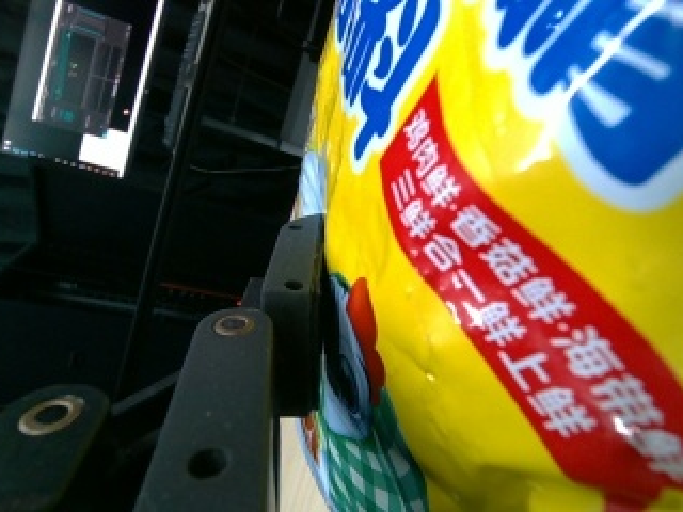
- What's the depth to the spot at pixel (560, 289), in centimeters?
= 4.8
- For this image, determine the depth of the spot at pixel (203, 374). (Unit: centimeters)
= 6.9
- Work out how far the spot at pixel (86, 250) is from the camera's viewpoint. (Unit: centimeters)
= 186.1
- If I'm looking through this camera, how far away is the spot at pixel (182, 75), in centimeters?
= 149.3
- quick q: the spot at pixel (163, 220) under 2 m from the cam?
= Yes
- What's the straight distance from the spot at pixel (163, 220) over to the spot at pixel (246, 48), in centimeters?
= 104.0
